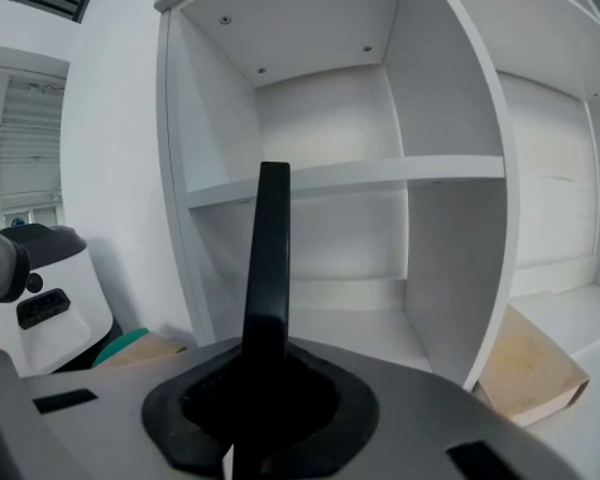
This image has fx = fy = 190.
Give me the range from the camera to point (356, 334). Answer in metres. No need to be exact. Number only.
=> 0.31
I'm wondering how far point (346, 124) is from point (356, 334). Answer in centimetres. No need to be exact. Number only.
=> 38
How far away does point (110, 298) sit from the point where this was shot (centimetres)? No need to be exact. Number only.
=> 63
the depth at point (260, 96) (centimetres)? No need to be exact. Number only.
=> 34
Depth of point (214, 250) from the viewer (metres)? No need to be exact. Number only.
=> 0.19
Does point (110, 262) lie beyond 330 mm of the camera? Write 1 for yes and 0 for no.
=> 1
